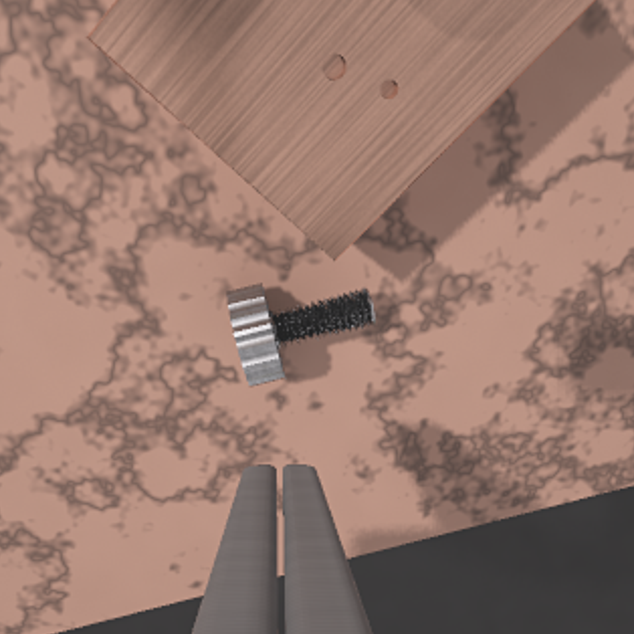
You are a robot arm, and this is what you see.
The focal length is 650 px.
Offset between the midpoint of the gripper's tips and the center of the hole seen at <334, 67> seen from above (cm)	7.8
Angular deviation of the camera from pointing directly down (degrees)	27
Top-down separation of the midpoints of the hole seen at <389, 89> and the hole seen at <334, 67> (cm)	1.3
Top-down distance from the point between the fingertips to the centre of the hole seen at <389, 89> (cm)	7.7
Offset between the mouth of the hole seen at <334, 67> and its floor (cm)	0.4
